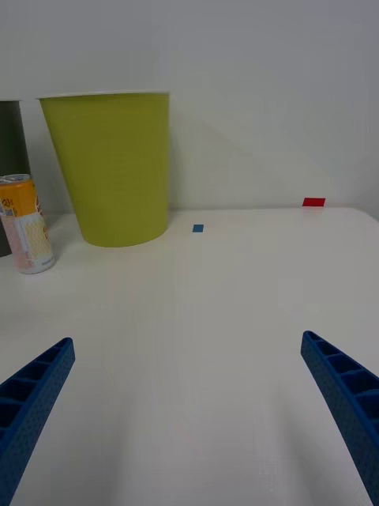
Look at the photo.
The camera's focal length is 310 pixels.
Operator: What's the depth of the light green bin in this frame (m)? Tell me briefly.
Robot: Maybe 0.443 m.
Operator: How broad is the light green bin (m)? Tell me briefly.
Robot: It measures about 0.167 m.
